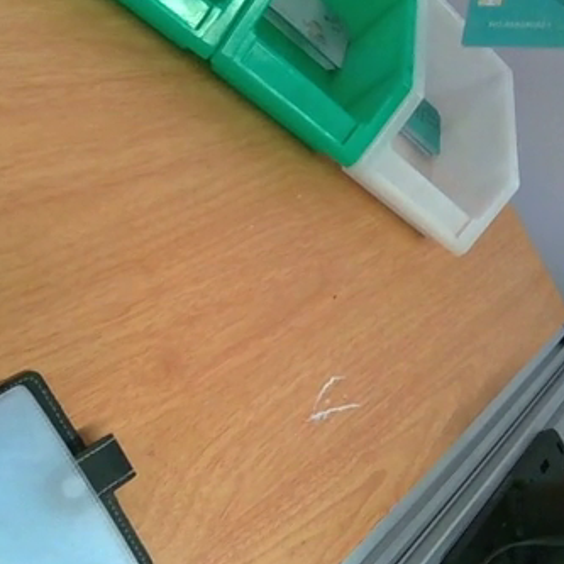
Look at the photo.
1. Looking at the image, how far left or right of the fingertips is the teal credit card? Use a full sentence.
Measured left/right from the fingertips, the teal credit card sits 0.132 metres to the right.
2. Along the gripper's axis, how far is the teal credit card ahead of the jaws? Use a full sentence.
In the pointing direction, the distance still to close between the jaws and the teal credit card is 0.270 metres.
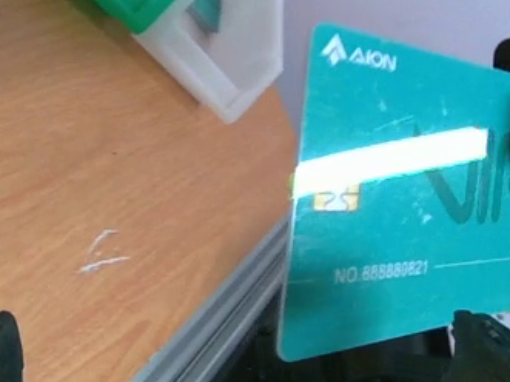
3. Looking at the image, how far left or right of the fingertips is the teal credit card? Use a full sentence.
Measured left/right from the fingertips, the teal credit card sits 0.034 metres to the right.
4. Along the gripper's axis, how far is the teal credit card ahead of the jaws? Use a full sentence.
In the pointing direction, the distance still to close between the jaws and the teal credit card is 0.024 metres.
